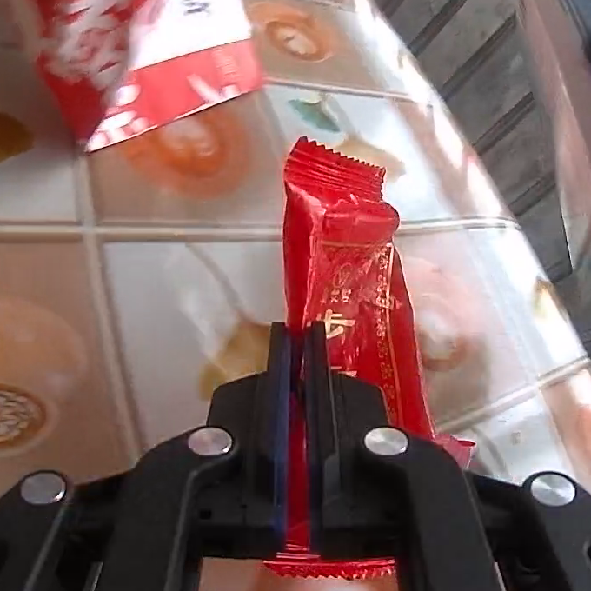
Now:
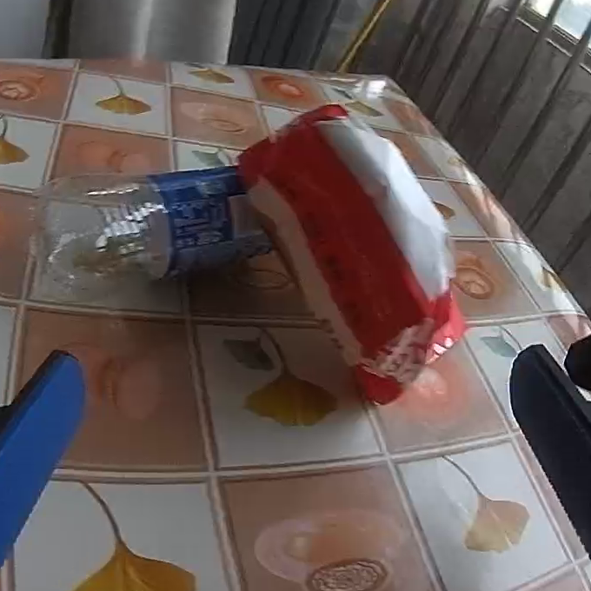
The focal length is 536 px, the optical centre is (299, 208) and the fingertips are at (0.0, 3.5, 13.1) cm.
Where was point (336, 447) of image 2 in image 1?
[10, 204]
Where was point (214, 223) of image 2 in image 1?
out of view
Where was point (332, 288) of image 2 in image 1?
out of view
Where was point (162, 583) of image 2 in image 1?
out of view
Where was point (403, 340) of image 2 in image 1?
out of view
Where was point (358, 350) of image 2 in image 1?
[37, 29]
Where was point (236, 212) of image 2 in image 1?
out of view
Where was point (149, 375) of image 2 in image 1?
out of view
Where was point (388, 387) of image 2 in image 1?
[88, 103]
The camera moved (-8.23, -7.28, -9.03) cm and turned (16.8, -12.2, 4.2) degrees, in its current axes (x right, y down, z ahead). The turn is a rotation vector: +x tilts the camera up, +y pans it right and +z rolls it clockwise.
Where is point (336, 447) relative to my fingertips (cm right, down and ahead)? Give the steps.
Match in image 1: (10, 204)
Lens distortion: too large to triangulate
Estimated depth ~ 26.9 cm
Right of the camera ~ 2.0 cm
Down from the camera ~ 12.9 cm
From the fingertips = (right, down, depth) - fingertips = (2.0, 12.9, 26.9) - (0.0, 3.5, 13.1) = (2.0, 9.4, 13.8) cm
Between the fingers? no
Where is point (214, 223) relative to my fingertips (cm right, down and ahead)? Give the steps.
Match in image 1: out of view, so can't triangulate
Estimated depth ~ 29.1 cm
Right of the camera = (x - centre x) * depth / focal length = (214 - 299) * 29.1 / 536 = -4.6 cm
Down from the camera = (y - centre y) * depth / focal length = (223 - 208) * 29.1 / 536 = 0.8 cm
From the fingertips = (right, down, depth) - fingertips = (-4.6, 0.8, 29.1) - (0.0, 3.5, 13.1) = (-4.6, -2.7, 16.0) cm
Between the fingers? no
